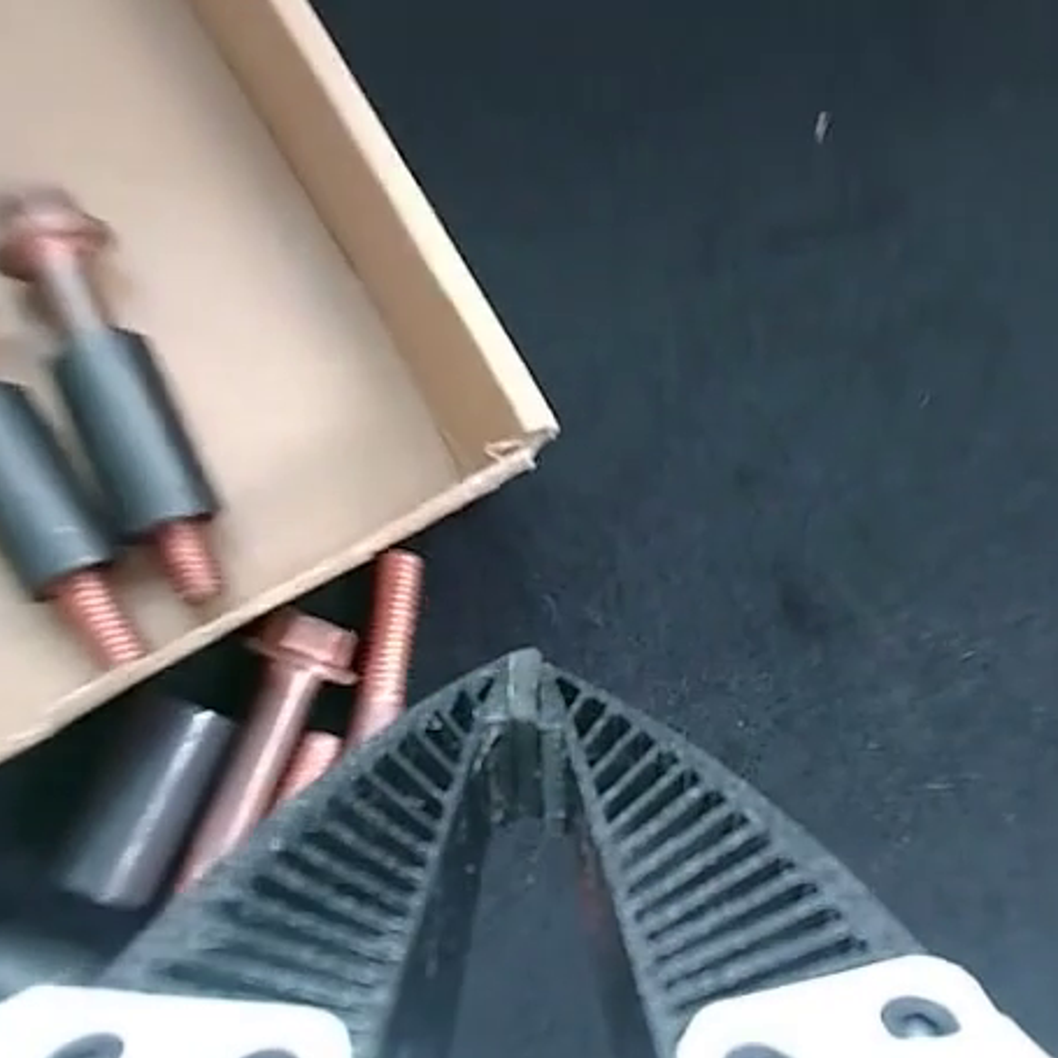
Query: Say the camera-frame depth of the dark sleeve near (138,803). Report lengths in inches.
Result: About 6in from the camera.
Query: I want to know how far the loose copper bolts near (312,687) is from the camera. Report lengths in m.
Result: About 0.17m from the camera.
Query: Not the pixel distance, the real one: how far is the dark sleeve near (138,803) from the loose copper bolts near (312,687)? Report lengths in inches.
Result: I get 1in.
